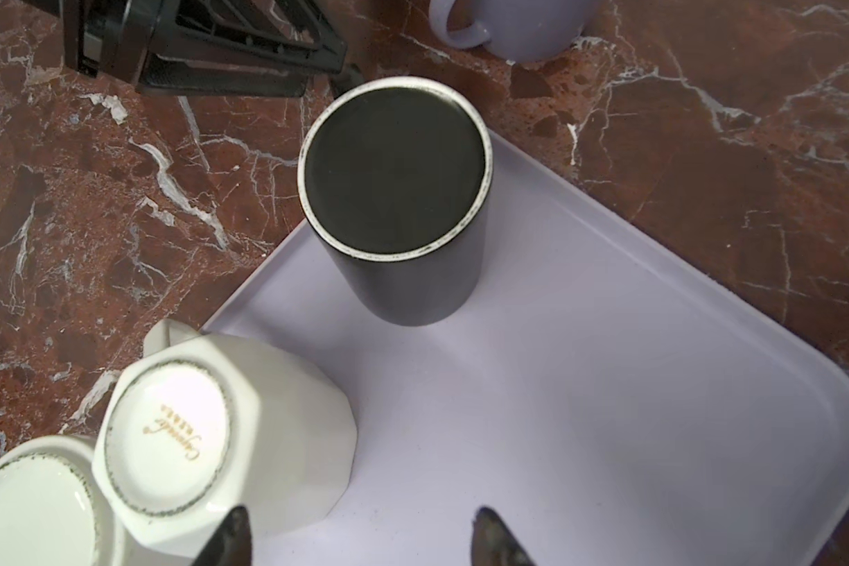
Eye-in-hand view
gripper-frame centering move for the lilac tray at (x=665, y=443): Right: 14.4 centimeters, down: 8.2 centimeters
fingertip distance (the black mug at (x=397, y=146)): 13.7 centimeters
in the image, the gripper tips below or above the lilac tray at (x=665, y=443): Below
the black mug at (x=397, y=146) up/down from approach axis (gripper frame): Up: 4.1 centimeters
